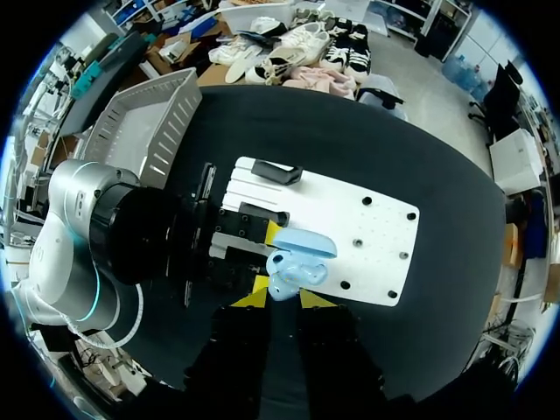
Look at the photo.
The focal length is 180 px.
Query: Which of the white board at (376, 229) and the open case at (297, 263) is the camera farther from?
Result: The white board is more distant.
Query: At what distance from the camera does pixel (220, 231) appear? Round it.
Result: The camera is 14 cm from pixel (220, 231).
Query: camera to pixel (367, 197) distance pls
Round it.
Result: 24 cm, roughly.
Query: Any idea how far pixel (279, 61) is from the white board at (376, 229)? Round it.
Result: 62 cm or so.
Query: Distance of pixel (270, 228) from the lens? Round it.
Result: Depth: 14 cm.
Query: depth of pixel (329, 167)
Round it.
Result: Roughly 26 cm.
